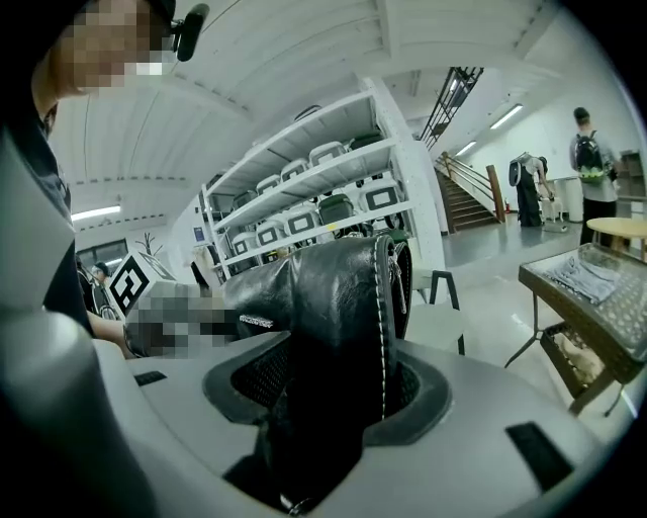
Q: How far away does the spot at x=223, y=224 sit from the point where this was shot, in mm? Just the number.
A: 1461
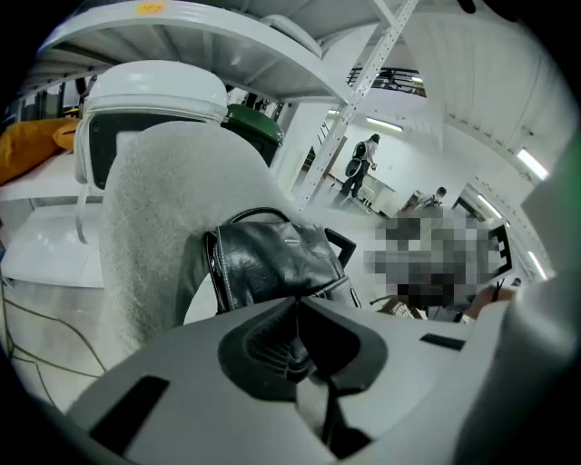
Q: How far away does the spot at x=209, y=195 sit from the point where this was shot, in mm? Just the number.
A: 200
